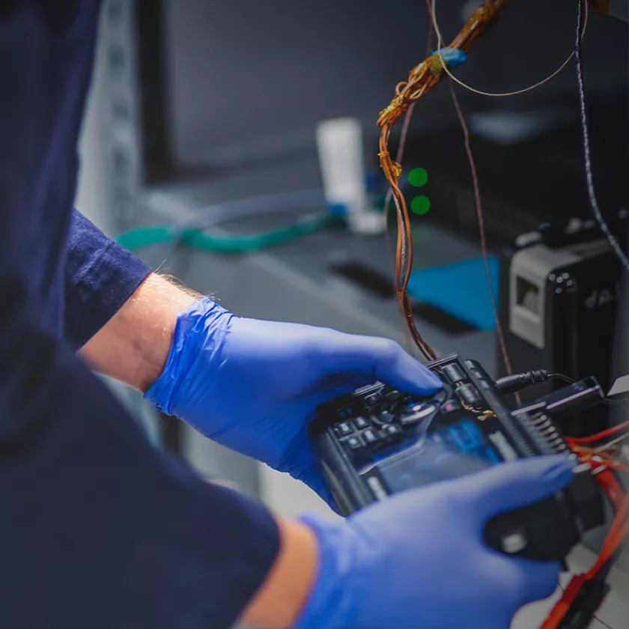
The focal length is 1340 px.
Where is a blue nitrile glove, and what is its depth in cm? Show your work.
Pixel: (271, 382)
Endpoints: (156, 382), (439, 382)
Span in pixels = 439 − 156 = 283 px
Real span ≈ 19.0 cm
Depth = focal length × real span ÷ span in pixels = 1340 × 19.0 ÷ 283 = 90.0 cm
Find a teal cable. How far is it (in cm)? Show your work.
Pixel: (222, 241)
Endpoints: (117, 241), (337, 220)
Span in pixels = √((337 − 117)² + (241 − 220)²) = 221 px
Real span ≈ 22.7 cm
Depth = focal length × real span ÷ span in pixels = 1340 × 22.7 ÷ 221 = 137.6 cm
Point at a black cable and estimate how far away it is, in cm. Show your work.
Pixel: (528, 380)
Endpoints: (496, 385), (573, 380)
Span in pixels = √((573 − 496)² + (385 − 380)²) = 77 px
Real span ≈ 4.9 cm
Depth = focal length × real span ÷ span in pixels = 1340 × 4.9 ÷ 77 = 85.3 cm
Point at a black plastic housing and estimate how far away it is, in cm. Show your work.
Pixel: (456, 447)
Endpoints: (314, 420), (597, 485)
Span in pixels = √((597 − 314)² + (485 − 420)²) = 290 px
Real span ≈ 17.0 cm
Depth = focal length × real span ÷ span in pixels = 1340 × 17.0 ÷ 290 = 78.6 cm
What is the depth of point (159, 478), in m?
0.693
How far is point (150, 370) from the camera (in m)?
0.927
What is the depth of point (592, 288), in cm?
91.7
